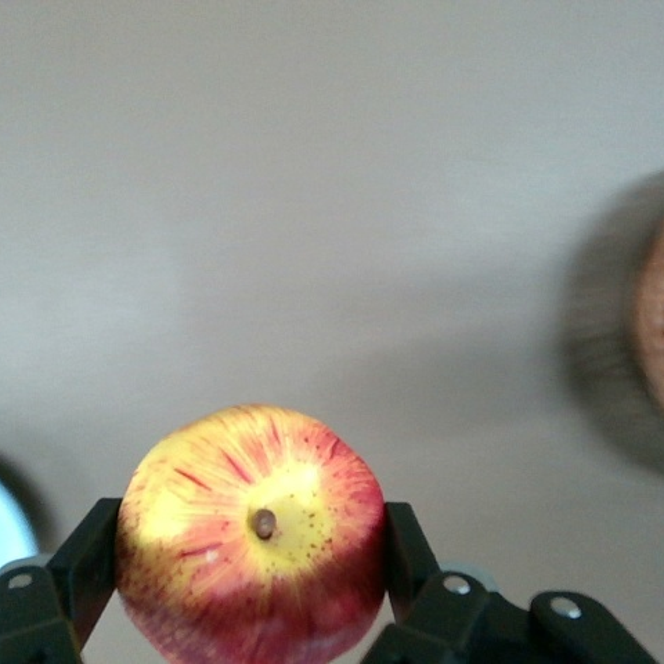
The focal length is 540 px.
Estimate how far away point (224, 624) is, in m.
0.113
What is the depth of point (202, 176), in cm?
40.4
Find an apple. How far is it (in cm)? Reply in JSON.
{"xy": [251, 518], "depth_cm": 12.1}
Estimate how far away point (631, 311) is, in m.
0.409
